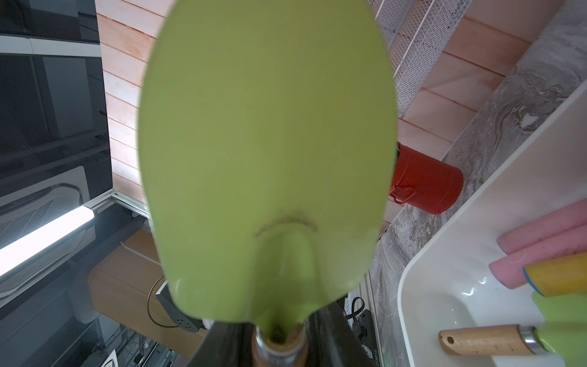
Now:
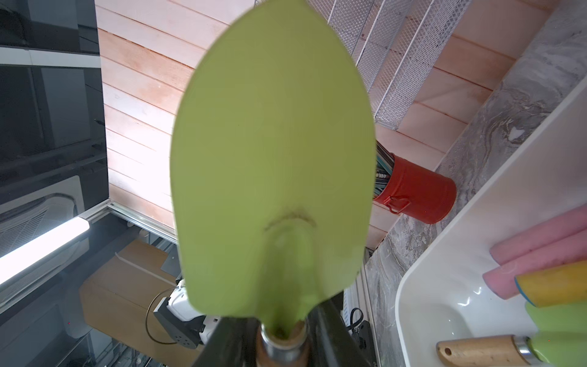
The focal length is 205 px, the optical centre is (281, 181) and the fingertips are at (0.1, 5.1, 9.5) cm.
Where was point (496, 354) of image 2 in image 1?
[499, 343]
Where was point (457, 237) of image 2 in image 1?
[463, 227]
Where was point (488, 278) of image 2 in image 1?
[494, 267]
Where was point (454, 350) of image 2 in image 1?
[457, 339]
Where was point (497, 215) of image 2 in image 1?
[507, 204]
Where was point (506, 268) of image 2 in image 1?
[514, 258]
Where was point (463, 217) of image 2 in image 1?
[469, 207]
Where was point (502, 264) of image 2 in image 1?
[510, 254]
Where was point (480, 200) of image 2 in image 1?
[488, 189]
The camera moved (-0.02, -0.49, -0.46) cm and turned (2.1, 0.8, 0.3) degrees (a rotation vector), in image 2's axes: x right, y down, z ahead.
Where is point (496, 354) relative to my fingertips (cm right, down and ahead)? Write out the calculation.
In image 1: (499, 343)
Lens distortion: small
Corrected for the turn = (499, 343) rotated by (-2.1, -0.8, -0.3) degrees = (500, 352)
Shift in x = 500 - 496 = 4 px, too small to triangulate
Depth: about 20.1 cm
Right of the camera: about 21.0 cm
Down from the camera: about 15.8 cm
Offset = (right, down, depth) - fingertips = (21.0, 15.8, 20.1) - (0.1, 5.1, 9.5) = (20.9, 10.7, 10.6) cm
Would closing now pinch that exact spot? no
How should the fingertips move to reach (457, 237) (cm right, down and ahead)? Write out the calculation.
In image 1: (463, 227)
Lens distortion: small
Corrected for the turn = (463, 227) rotated by (-2.1, -0.8, -0.3) degrees = (460, 233)
Shift in y = 233 - 237 = -4 px, too small to triangulate
Depth: about 24.6 cm
Right of the camera: about 21.2 cm
Down from the camera: about 6.4 cm
Offset = (right, down, depth) - fingertips = (21.2, 6.4, 24.6) - (0.1, 5.1, 9.5) = (21.1, 1.3, 15.1) cm
Would closing now pinch that exact spot? no
